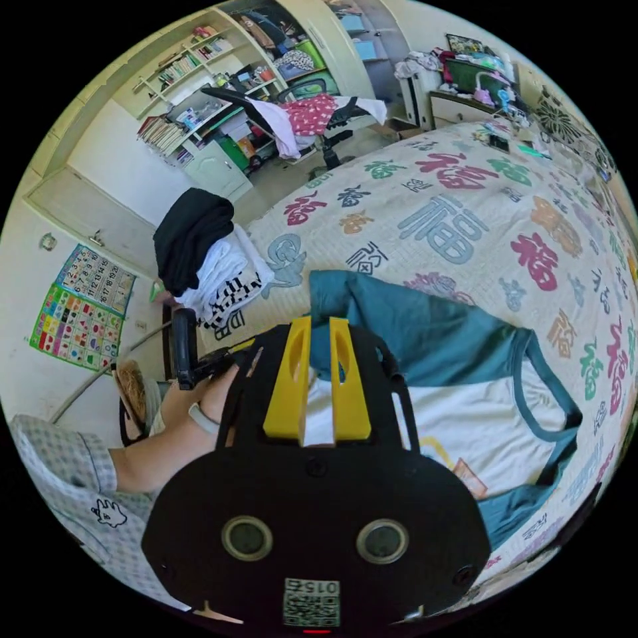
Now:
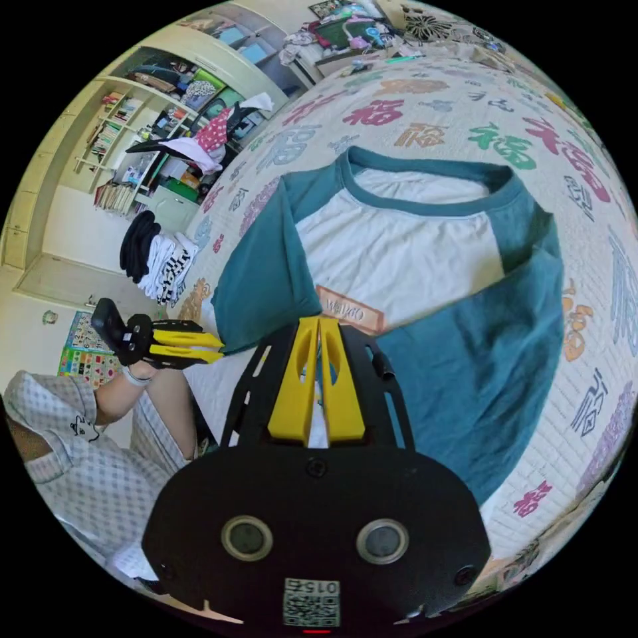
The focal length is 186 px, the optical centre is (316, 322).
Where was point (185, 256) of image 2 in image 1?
[255, 283]
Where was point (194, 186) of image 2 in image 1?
[248, 155]
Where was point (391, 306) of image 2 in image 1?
[489, 484]
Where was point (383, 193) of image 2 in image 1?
[525, 397]
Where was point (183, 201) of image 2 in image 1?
[232, 167]
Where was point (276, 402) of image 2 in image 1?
on the gripper
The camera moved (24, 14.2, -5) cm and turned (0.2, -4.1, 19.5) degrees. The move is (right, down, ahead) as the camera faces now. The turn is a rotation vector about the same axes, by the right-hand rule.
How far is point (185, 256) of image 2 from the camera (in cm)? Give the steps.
In image 1: (255, 283)
Lens distortion: too large to triangulate
Depth ≈ 41.5 cm
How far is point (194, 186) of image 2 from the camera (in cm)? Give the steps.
In image 1: (248, 155)
Lens distortion: too large to triangulate
Depth ≈ 144.7 cm
